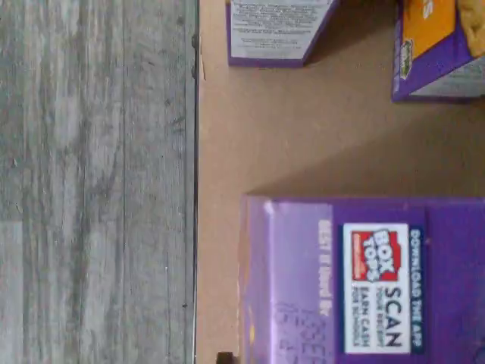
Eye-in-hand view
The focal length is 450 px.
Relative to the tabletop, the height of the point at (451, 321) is 20cm.
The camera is 29cm above the tabletop.
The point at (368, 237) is 20cm above the tabletop.
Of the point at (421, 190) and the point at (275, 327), the point at (275, 327) is higher.
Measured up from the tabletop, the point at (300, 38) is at 6cm.
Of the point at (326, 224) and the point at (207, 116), the point at (326, 224) is higher.
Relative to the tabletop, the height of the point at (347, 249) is 20cm.
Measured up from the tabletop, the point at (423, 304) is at 20cm.
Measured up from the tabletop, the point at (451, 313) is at 20cm.
